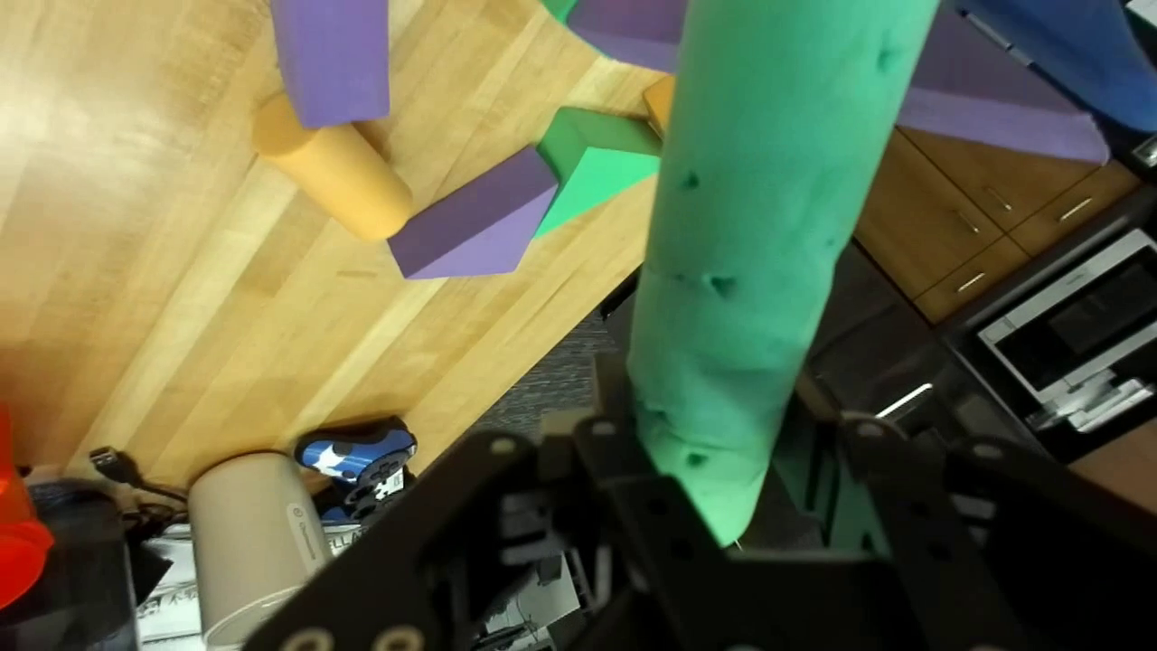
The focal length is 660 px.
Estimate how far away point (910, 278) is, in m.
2.41
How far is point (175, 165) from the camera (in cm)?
29.2
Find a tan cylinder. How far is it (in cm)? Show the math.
Pixel: (327, 156)
Edge pixels: (308, 195), (359, 135)
Apparent size = sqrt((359 - 308)^2 + (195 - 135)^2) = 79 px
Physical size: about 3.6 cm
Distance = focal length * physical size / apparent size = 660 * 3.6 / 79 = 30.1 cm
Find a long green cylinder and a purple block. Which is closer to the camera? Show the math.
Long green cylinder: pixel (793, 66), depth: about 9.6 cm
Purple block: pixel (464, 238), depth: about 37.6 cm
Depths: 9.6 < 37.6
Answer: long green cylinder
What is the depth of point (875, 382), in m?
2.59
